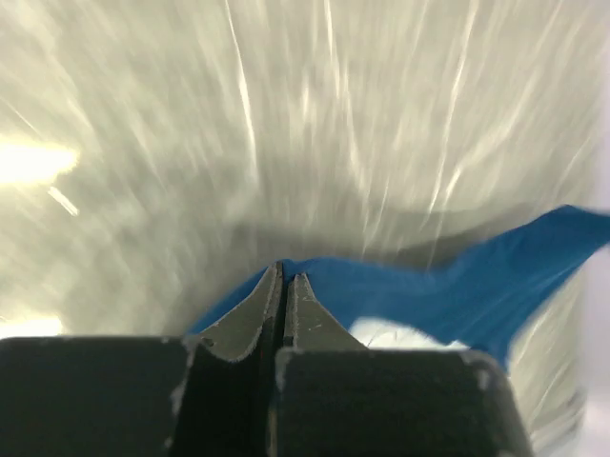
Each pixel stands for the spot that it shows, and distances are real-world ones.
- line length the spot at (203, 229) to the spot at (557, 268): 441 millimetres
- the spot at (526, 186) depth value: 552 millimetres
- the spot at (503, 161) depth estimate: 516 millimetres
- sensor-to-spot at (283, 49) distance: 334 millimetres
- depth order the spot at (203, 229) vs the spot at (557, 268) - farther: The spot at (557, 268)
